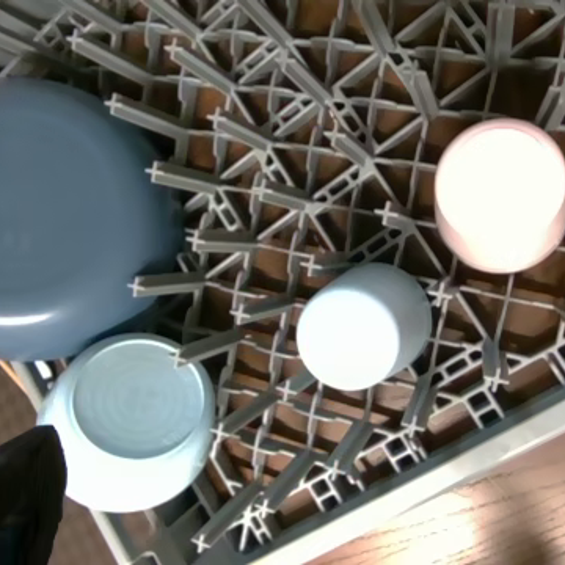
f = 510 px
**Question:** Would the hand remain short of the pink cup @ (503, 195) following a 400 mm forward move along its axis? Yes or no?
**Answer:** No.

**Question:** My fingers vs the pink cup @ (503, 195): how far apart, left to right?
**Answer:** Right: 7.7 cm.

